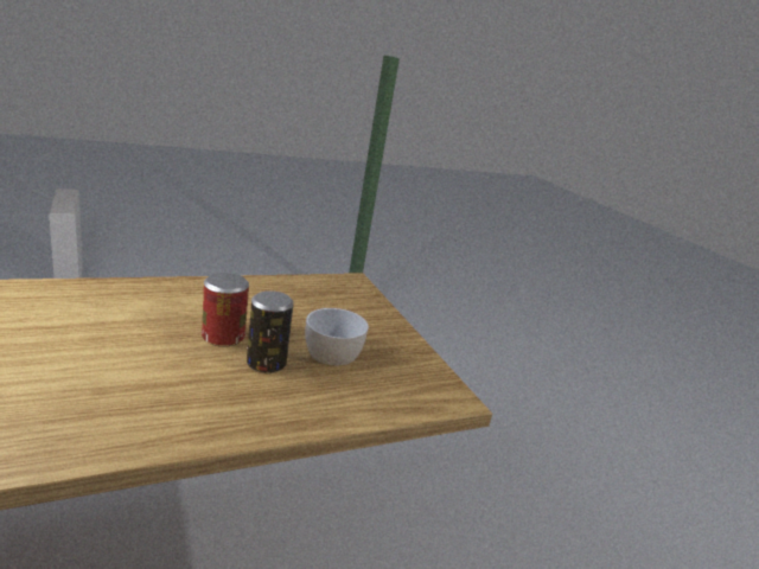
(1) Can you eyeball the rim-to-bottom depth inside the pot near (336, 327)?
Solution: 5.6 centimeters
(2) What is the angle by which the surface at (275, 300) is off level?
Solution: 0°
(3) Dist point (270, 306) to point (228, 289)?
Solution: 10.1 centimeters
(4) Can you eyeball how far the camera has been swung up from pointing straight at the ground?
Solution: 67°
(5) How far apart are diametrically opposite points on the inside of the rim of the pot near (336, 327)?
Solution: 10.3 centimeters
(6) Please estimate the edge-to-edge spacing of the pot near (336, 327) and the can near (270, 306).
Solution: 3.9 centimeters
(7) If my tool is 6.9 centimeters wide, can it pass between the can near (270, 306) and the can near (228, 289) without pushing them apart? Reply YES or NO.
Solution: NO
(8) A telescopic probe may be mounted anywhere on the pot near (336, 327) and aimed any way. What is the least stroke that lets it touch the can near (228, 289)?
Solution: 10.4 centimeters
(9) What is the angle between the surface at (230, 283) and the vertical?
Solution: 89°
